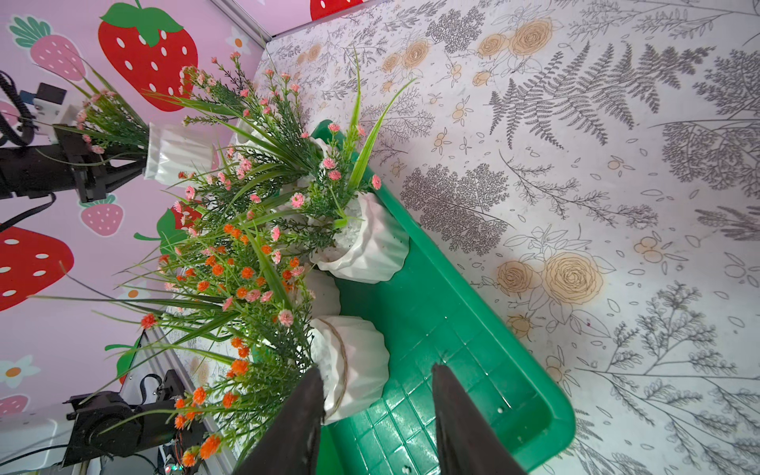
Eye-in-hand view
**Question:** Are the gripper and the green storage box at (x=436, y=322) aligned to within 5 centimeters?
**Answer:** No.

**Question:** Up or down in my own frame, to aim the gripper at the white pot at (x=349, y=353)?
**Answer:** down

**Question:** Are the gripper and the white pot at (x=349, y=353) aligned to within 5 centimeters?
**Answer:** No.

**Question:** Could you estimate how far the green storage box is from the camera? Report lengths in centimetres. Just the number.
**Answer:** 26.7

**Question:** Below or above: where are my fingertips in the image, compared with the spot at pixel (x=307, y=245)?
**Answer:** Below.

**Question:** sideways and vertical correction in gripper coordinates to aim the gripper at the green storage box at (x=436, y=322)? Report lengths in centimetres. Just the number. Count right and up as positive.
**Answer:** 6.0, -10.6

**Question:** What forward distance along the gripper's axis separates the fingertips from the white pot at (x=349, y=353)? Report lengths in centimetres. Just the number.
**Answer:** 10.7

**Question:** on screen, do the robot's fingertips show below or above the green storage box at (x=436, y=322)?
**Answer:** Below.

